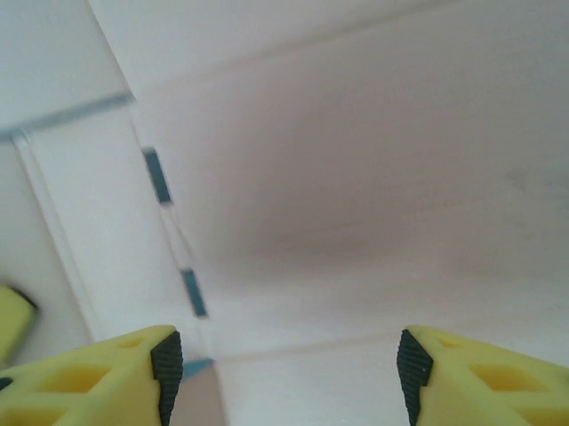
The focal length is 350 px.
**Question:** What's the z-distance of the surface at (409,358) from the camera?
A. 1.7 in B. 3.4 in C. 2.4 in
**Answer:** B

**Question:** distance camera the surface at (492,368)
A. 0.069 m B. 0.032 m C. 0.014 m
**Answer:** A

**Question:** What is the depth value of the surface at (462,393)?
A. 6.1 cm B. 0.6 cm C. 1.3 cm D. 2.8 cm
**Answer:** A

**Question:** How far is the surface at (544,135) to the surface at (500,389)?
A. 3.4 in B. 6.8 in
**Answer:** A

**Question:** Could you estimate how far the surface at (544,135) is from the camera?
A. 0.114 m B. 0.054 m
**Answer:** A

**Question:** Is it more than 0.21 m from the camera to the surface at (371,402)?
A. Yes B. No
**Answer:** B

